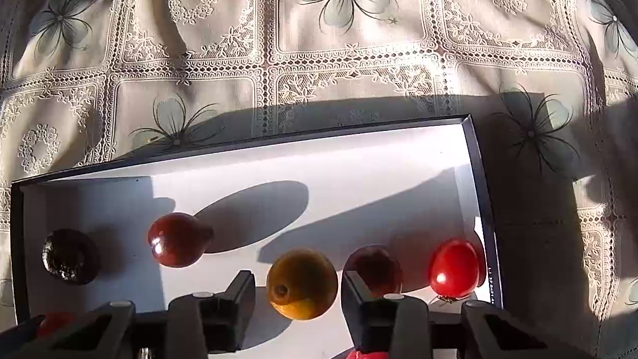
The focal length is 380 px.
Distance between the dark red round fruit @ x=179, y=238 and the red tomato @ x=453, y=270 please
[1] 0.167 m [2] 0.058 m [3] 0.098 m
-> 1
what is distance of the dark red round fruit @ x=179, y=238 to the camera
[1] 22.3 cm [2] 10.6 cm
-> 1
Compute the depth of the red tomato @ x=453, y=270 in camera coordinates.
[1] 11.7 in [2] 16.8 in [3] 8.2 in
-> 3
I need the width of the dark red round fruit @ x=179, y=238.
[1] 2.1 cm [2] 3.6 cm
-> 2
